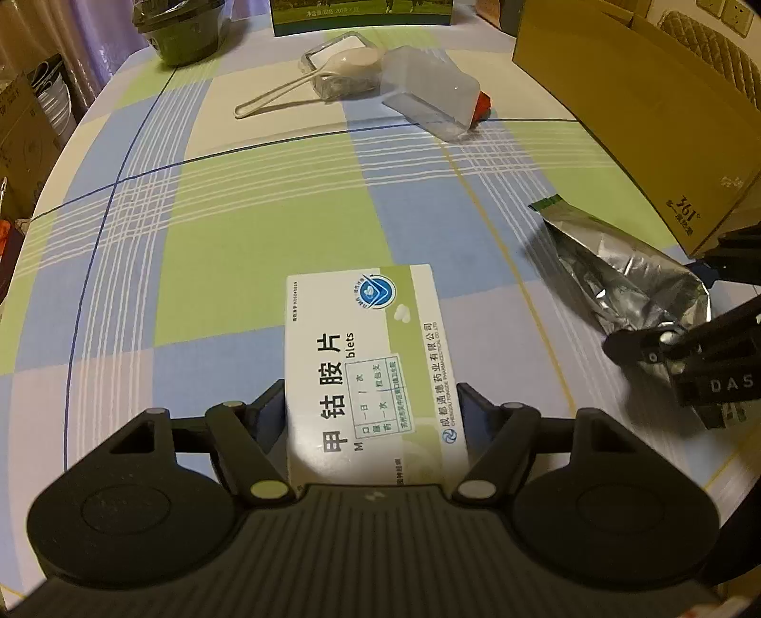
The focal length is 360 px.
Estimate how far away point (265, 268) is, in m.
0.204
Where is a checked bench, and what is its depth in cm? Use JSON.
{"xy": [267, 238], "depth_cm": 21.5}
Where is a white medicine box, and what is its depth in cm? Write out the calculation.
Position in the image: (366, 352)
Endpoints: (285, 382), (453, 377)
Size in the image = sqrt((453 - 285)^2 + (382 - 377)^2) = 168 px
Real size ≈ 6.9 cm
Distance from the camera = focal length * real size / size in the image = 360 * 6.9 / 168 = 14.8 cm
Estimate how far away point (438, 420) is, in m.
0.132
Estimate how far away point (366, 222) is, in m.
0.221
